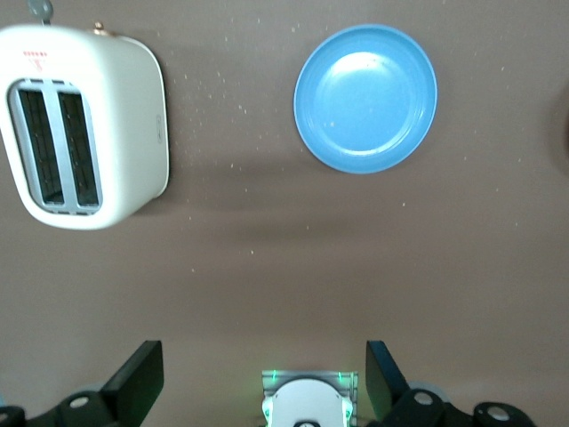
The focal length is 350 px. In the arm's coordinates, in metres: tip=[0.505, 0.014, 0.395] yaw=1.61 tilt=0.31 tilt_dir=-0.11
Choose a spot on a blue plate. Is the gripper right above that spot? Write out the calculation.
Blue plate: pixel (366, 91)
Where the gripper would land: (292, 156)
Gap right in the picture ≈ 0.106 m
Gap up in the picture ≈ 0.096 m
Picture right, in the arm's axes = (cos(yaw), sin(yaw)) = (cos(1.61), sin(1.61)) = (-0.039, 0.999)
Picture up, in the arm's axes = (-sin(yaw), cos(yaw)) = (-0.999, -0.039)
Move = gap right · picture right + gap up · picture up = 0.106 · (-0.039, 0.999) + 0.096 · (-0.999, -0.039) = (-0.100, 0.102) m
Goal = tip + move = (0.505, 0.014) + (-0.100, 0.102) = (0.405, 0.116) m
Length of the move = √((-0.100)² + 0.102²) = 0.143 m
Lined up (within 0.02 m)? 0.143 ≥ 0.02, so no
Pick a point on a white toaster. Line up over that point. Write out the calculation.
White toaster: pixel (84, 128)
Where the gripper would land: (292, 156)
Gap right in the picture ≈ -0.233 m
Gap up in the picture ≈ 0.067 m
Picture right, in the arm's axes = (cos(yaw), sin(yaw)) = (cos(1.61), sin(1.61)) = (-0.039, 0.999)
Picture up, in the arm's axes = (-sin(yaw), cos(yaw)) = (-0.999, -0.039)
Move = gap right · picture right + gap up · picture up = -0.233 · (-0.039, 0.999) + 0.067 · (-0.999, -0.039) = (-0.058, -0.235) m
Goal = tip + move = (0.505, 0.014) + (-0.058, -0.235) = (0.447, -0.221) m
Length of the move = √((-0.058)² + (-0.235)²) = 0.242 m
Lined up already (within 0.02 m)? 0.242 ≥ 0.02, so no
